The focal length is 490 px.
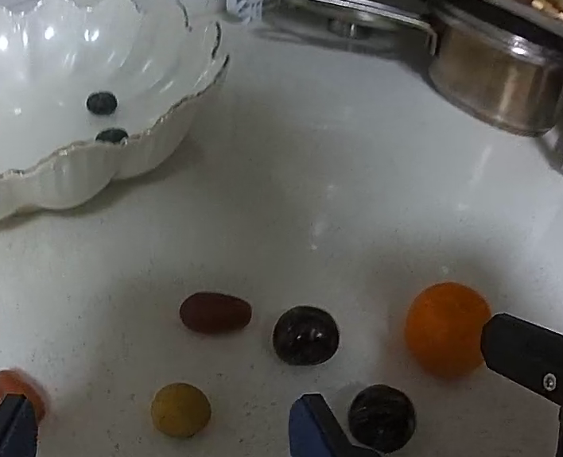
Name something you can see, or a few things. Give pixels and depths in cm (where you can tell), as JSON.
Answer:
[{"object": "white scalloped bowl", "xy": [41, 182], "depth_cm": 20.6}, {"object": "small yellow fruit", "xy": [179, 410], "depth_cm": 17.2}, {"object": "dark red fruit", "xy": [214, 311], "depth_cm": 21.5}, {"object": "small red fruit", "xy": [13, 384]}]

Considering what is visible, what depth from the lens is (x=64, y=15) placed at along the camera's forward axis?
0.373 m

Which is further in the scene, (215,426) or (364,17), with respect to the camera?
(364,17)

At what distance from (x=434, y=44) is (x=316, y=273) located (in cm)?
30.3

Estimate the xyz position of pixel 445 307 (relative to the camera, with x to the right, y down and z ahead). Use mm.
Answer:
(76, 34, 213)

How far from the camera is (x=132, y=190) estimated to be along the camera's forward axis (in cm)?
28.9

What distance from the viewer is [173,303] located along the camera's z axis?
23.0cm

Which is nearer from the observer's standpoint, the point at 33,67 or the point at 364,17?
the point at 33,67

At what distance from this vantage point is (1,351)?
0.630 ft

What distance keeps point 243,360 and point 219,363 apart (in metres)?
0.011

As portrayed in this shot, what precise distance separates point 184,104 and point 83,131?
11.9cm

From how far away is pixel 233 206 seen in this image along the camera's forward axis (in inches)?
11.40

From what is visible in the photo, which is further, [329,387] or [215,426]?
[329,387]

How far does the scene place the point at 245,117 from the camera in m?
0.370

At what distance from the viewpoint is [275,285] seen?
0.814 feet

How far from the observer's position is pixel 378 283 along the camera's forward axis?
0.261 meters

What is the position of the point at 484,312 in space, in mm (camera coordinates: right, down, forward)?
(96, 36, 213)

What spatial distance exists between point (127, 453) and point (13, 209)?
0.138 metres
